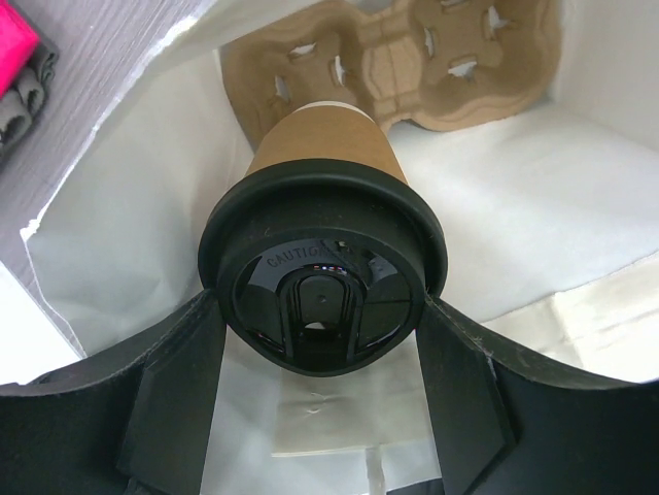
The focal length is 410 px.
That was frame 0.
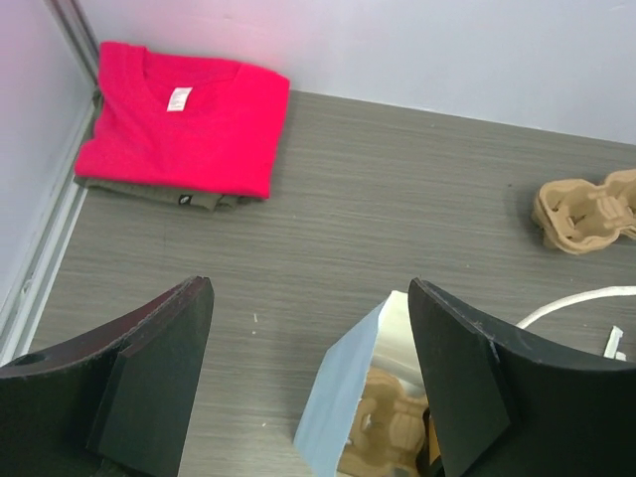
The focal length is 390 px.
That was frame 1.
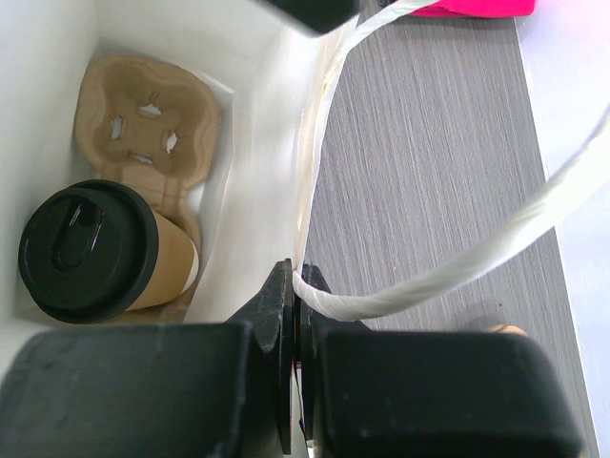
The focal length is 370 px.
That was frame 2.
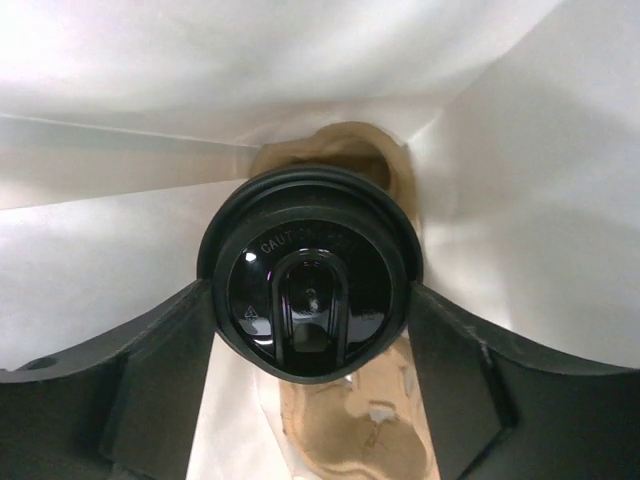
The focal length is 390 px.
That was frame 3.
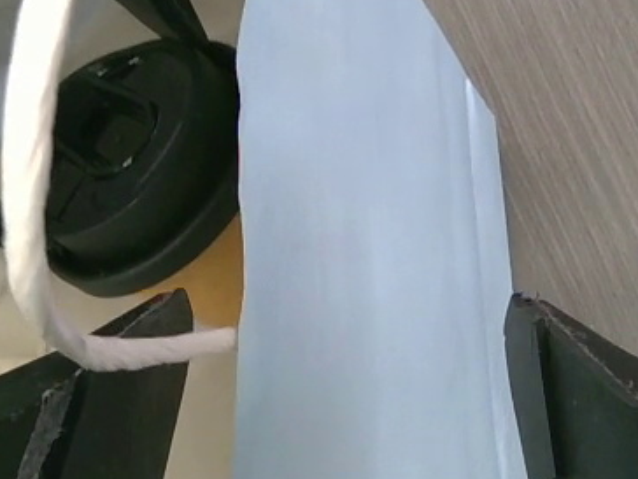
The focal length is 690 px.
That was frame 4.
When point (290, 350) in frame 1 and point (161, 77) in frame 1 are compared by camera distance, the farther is point (161, 77) in frame 1.
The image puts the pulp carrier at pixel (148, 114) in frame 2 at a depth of 325 mm.
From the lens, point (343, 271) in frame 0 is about 130 mm away.
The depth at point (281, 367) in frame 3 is 144 mm.
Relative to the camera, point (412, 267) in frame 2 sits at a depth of 435 mm.
